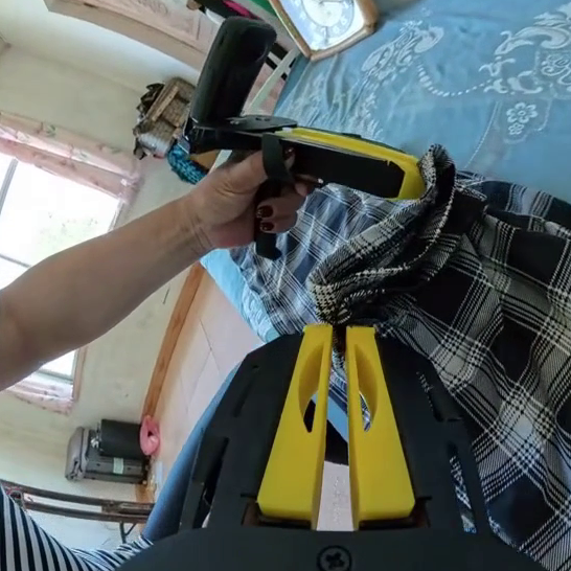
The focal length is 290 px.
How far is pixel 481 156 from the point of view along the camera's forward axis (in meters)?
0.33

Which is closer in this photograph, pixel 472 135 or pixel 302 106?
pixel 472 135

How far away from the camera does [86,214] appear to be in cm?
323.9

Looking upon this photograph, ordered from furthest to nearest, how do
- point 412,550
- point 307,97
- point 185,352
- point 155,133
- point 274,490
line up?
1. point 185,352
2. point 155,133
3. point 307,97
4. point 274,490
5. point 412,550

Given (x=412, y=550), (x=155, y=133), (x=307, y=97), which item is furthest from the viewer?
(x=155, y=133)

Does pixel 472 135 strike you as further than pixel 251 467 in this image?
Yes

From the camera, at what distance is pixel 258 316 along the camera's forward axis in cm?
62.2

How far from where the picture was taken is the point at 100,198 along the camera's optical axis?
326.0cm

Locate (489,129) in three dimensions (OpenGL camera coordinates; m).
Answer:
(0.283, 0.244, -0.335)

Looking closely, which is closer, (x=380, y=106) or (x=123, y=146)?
(x=380, y=106)

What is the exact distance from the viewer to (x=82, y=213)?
3.21 m

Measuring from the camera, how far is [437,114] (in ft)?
1.44

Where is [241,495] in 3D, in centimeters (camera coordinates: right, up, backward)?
(-1.2, -4.7, -5.6)

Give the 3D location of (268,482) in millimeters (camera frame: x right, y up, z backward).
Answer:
(-5, -46, -59)

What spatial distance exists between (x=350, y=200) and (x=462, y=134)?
221mm

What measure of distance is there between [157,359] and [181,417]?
1290 mm

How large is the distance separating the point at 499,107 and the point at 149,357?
15.192ft

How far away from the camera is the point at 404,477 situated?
56 mm

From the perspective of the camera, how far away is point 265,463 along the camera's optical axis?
6.4cm

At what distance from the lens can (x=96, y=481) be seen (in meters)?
3.46

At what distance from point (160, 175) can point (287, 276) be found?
346.9 centimetres

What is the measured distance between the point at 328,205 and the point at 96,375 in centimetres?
459.0

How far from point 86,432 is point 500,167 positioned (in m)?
5.41
